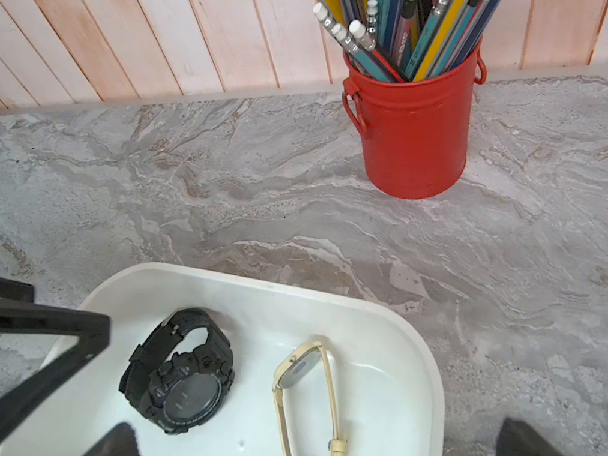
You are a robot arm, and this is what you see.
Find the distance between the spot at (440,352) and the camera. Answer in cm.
Looks like 27.7cm.
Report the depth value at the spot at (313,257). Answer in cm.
About 34.7cm from the camera.
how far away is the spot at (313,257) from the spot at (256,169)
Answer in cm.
Looks like 12.8cm.
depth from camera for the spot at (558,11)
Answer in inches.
Its depth is about 14.7in.
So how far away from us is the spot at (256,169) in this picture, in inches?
It's 16.8in away.
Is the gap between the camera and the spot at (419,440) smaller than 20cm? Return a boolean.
false
